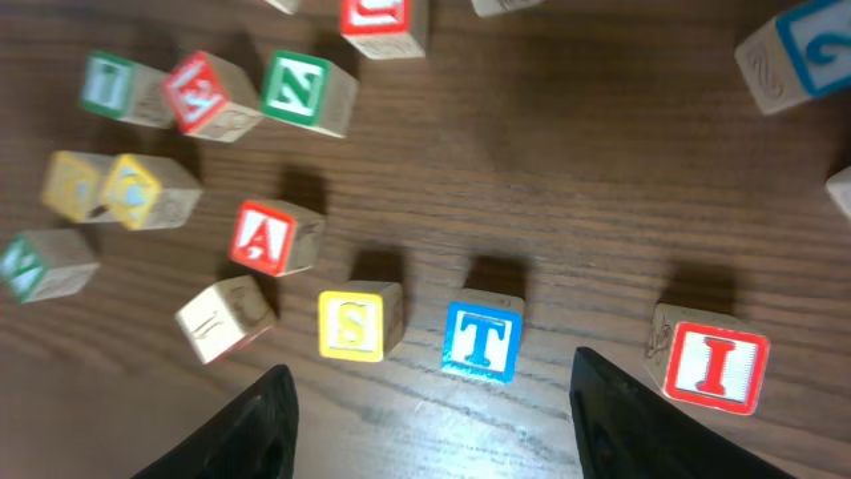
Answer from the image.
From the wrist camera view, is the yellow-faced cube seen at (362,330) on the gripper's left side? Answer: Yes.
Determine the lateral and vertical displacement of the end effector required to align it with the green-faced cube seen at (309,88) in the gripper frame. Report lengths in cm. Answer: Move the gripper 5.0 centimetres left and 5.2 centimetres up.
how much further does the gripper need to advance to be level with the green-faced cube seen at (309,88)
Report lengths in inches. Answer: Approximately 4.9 inches.
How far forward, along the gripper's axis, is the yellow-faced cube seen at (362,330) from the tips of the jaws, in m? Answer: About 0.082 metres along the axis.
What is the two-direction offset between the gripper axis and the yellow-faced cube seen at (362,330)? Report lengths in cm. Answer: You'd move 2.6 centimetres left and 4.4 centimetres down.
